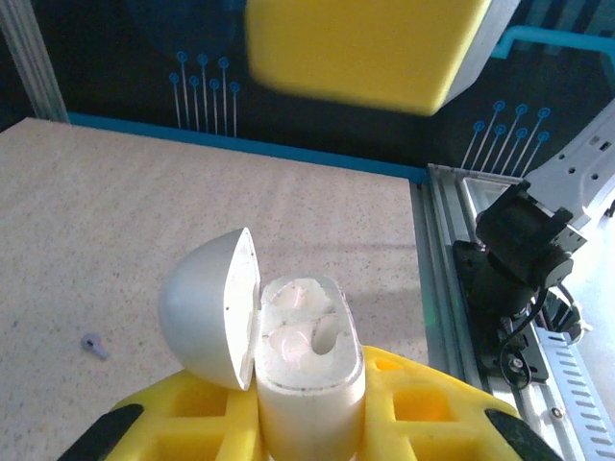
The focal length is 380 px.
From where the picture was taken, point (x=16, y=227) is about 47.1 cm away.
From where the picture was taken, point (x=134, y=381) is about 33.9 cm away.
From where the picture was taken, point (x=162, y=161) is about 61.5 cm away.
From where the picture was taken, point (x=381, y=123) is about 65.6 cm away.
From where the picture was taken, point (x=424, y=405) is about 6.8 cm away.
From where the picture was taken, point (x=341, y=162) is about 68.5 cm away.
